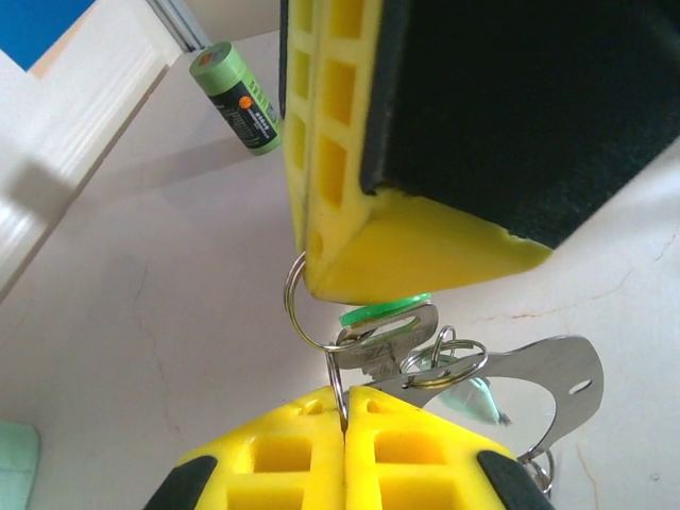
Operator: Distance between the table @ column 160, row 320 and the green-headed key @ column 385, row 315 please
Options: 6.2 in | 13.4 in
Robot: 13.4 in
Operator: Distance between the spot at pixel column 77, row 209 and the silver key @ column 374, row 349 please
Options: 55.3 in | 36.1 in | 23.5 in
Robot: 23.5 in
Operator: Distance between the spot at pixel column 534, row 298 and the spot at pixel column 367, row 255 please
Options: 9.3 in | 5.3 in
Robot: 9.3 in
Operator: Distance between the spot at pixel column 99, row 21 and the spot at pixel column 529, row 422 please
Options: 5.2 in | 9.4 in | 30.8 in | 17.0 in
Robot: 30.8 in
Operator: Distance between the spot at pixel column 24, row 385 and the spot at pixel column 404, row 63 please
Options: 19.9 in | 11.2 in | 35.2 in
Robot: 19.9 in
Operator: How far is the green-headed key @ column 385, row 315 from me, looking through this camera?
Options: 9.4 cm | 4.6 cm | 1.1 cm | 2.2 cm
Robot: 9.4 cm
